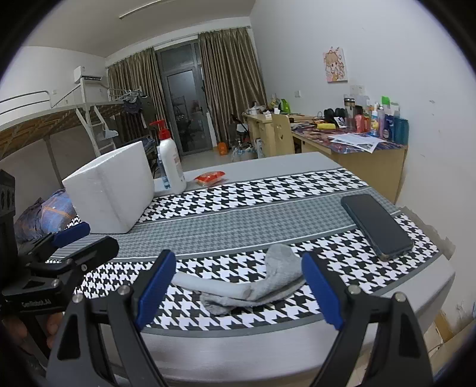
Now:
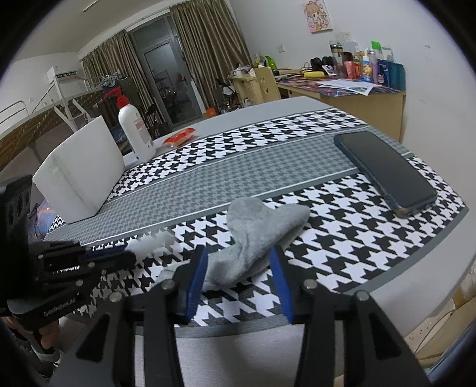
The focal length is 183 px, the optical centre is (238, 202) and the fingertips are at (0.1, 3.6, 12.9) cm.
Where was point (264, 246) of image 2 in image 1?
[285, 279]
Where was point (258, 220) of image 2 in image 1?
[285, 261]
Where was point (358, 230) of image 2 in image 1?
[353, 268]
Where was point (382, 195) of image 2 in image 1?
[371, 245]
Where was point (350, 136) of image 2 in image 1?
[354, 198]
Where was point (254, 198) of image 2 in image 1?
[284, 243]
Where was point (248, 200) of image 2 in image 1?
[282, 246]
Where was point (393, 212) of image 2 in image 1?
[377, 257]
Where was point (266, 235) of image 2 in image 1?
[288, 271]
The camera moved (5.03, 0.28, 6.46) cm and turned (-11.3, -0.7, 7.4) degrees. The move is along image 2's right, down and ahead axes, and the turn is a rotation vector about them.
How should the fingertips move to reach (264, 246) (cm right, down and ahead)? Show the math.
In image 1: (285, 279)
Lens distortion: too large to triangulate
Estimated depth ≈ 12.6 cm
Right of the camera = (x − centre x) × depth / focal length = (264 − 238) × 12.6 / 183 = 1.8 cm
Down from the camera = (y − centre y) × depth / focal length = (246 − 202) × 12.6 / 183 = 3.0 cm
From the fingertips = (right, down, depth) − fingertips = (1.8, 3.0, 12.6) − (0.1, 3.6, 12.9) = (1.7, -0.6, -0.3) cm
Between the fingers? yes
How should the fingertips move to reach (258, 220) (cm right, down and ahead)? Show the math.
In image 1: (285, 261)
Lens distortion: too large to triangulate
Estimated depth ≈ 14.3 cm
Right of the camera = (x − centre x) × depth / focal length = (258 − 238) × 14.3 / 183 = 1.6 cm
Down from the camera = (y − centre y) × depth / focal length = (220 − 202) × 14.3 / 183 = 1.4 cm
From the fingertips = (right, down, depth) − fingertips = (1.6, 1.4, 14.3) − (0.1, 3.6, 12.9) = (1.5, -2.2, 1.4) cm
Between the fingers? no
